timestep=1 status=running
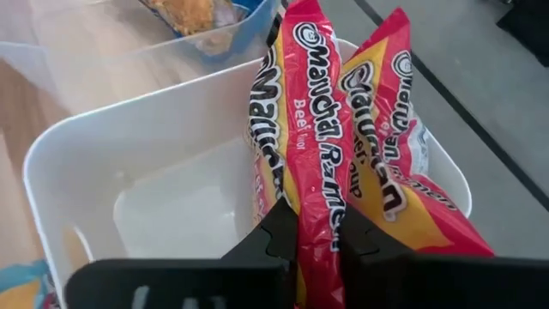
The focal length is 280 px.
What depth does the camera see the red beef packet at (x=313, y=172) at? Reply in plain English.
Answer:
The distance between the lens and the red beef packet at (x=313, y=172) is 9.2 centimetres.
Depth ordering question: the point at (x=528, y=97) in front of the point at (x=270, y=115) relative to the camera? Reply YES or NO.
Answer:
NO.
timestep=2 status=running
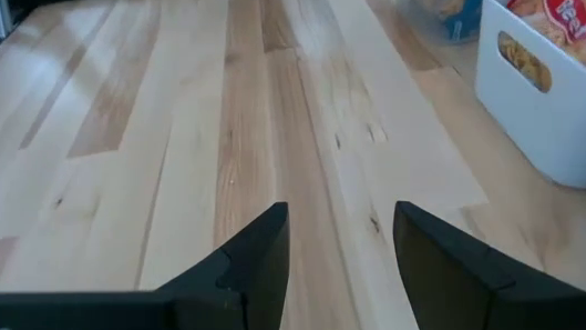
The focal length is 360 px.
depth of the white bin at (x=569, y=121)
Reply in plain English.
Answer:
The camera is separated from the white bin at (x=569, y=121) by 19.0 centimetres.
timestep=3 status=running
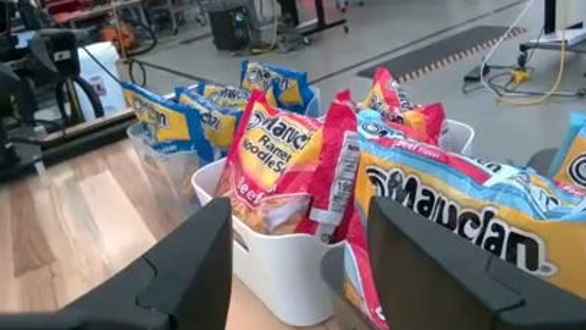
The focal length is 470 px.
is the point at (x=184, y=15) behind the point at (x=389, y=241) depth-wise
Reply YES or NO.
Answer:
YES.
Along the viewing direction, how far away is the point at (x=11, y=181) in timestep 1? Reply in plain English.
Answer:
The image puts the point at (x=11, y=181) in timestep 1 at a depth of 18.9 centimetres.
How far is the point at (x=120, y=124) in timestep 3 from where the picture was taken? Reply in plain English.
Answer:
The distance from the camera to the point at (x=120, y=124) in timestep 3 is 69.7 centimetres.
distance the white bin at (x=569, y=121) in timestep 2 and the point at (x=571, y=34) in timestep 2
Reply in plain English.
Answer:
Taking depth into account, the white bin at (x=569, y=121) in timestep 2 and the point at (x=571, y=34) in timestep 2 are 5.0 centimetres apart.
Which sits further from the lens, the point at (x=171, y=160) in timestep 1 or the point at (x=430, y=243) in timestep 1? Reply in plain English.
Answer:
Between the point at (x=171, y=160) in timestep 1 and the point at (x=430, y=243) in timestep 1, the one that lies farther from the camera is the point at (x=171, y=160) in timestep 1.
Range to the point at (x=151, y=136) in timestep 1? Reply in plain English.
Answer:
The z-distance from the camera to the point at (x=151, y=136) in timestep 1 is 17.5 centimetres.
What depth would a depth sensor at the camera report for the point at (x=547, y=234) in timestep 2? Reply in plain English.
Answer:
The point at (x=547, y=234) in timestep 2 appears at a camera distance of 20.3 centimetres.
